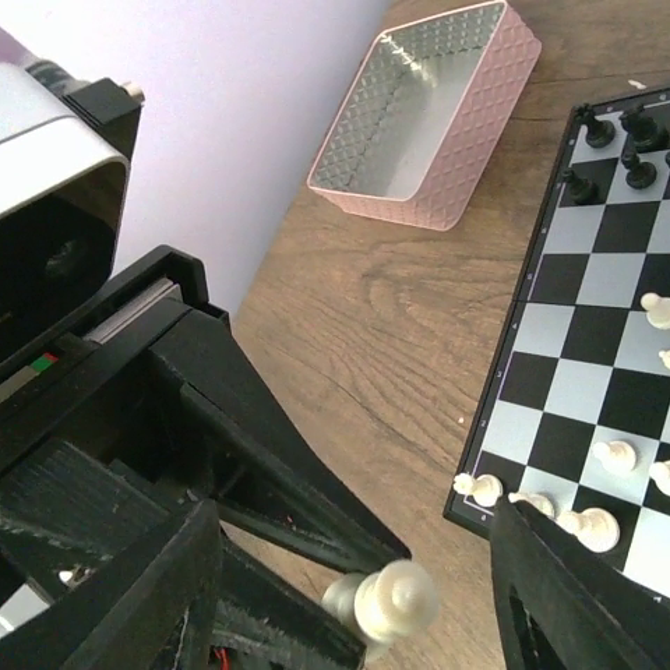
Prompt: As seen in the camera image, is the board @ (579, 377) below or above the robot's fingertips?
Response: above

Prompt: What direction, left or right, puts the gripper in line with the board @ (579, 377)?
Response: right

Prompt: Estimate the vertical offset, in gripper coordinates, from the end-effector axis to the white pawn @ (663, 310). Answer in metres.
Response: down 0.029 metres

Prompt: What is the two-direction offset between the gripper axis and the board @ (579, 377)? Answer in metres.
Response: right 0.123 metres, then down 0.075 metres

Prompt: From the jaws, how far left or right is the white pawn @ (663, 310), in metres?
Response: right 0.150 metres

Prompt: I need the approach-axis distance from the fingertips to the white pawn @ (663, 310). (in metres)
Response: about 0.172 metres

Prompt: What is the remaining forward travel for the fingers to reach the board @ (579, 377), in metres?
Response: about 0.188 metres

